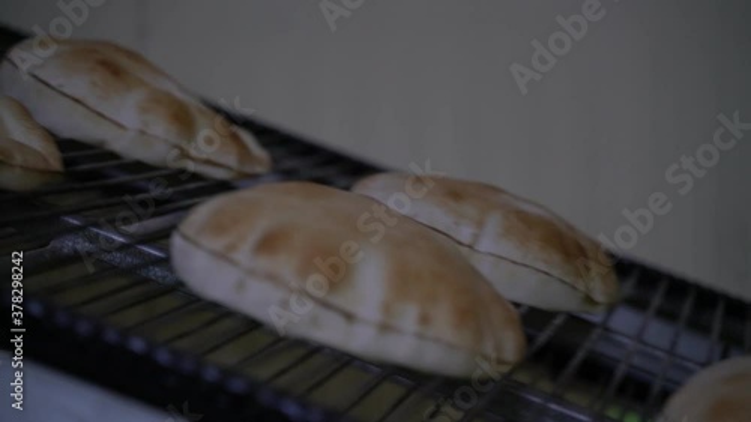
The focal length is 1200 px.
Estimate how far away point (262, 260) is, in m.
0.541
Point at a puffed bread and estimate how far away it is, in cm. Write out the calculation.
Pixel: (367, 293)
Endpoints: (180, 224), (523, 338)
Size in pixels = sqrt((523 - 180)**2 + (338 - 224)**2) = 361 px
Actual size ~ 16.5 cm
Distance = focal length * actual size / size in pixels = 1200 * 16.5 / 361 = 54.8 cm
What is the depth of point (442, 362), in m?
0.541
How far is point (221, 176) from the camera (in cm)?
73.2
